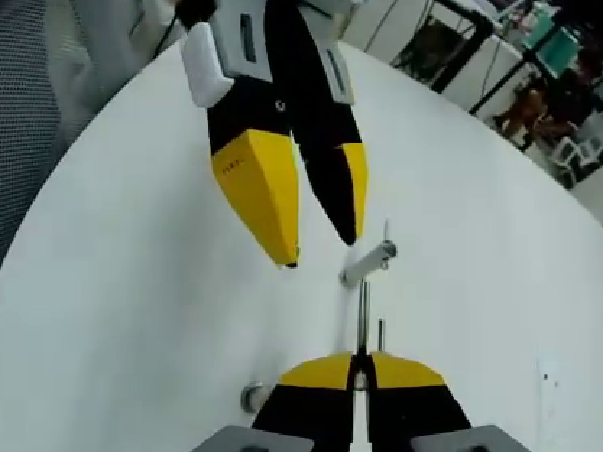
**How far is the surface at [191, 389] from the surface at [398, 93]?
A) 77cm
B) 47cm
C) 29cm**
B

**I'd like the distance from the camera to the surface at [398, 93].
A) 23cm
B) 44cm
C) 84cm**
B

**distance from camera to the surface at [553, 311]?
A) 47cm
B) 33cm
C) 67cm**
B

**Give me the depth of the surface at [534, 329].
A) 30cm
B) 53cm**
A

